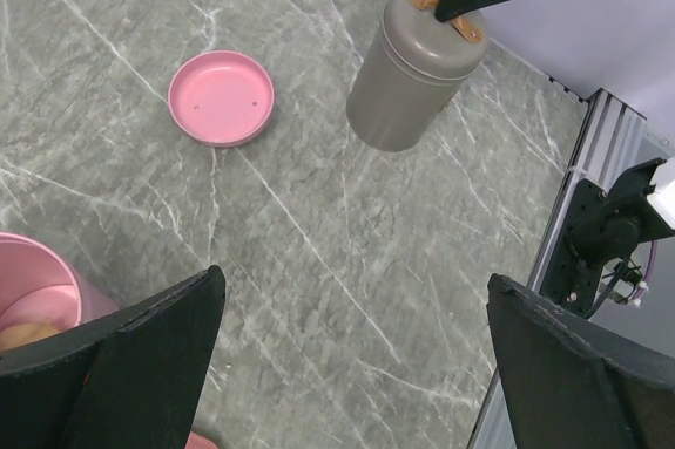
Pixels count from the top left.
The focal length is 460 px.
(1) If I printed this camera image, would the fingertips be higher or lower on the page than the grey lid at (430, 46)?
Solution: Lower
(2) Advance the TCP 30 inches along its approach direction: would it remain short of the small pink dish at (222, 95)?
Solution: No
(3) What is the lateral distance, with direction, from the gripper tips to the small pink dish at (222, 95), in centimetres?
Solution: Left by 17.0 centimetres
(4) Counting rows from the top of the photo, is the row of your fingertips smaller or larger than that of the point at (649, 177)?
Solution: Larger
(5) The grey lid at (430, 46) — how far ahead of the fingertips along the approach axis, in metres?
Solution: About 0.328 metres
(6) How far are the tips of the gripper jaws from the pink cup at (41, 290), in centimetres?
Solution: About 38.7 centimetres
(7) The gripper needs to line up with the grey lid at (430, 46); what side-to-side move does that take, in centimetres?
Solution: Right by 5.6 centimetres
